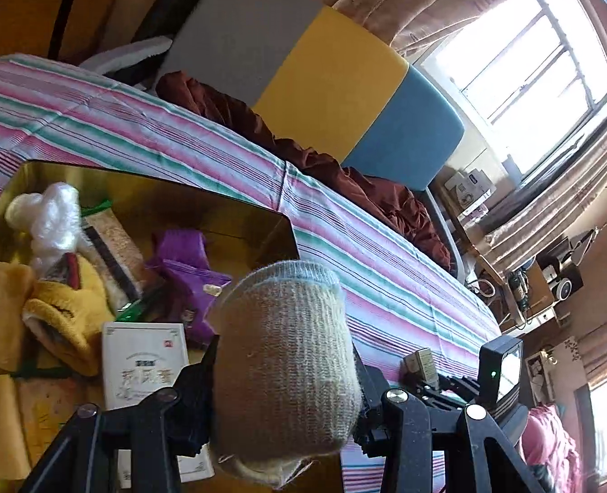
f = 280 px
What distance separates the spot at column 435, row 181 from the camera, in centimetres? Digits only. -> 131.4
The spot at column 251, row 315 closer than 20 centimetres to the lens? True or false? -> True
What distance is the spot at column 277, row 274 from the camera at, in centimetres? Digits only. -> 10.5
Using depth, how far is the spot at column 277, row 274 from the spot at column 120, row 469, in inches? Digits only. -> 4.7
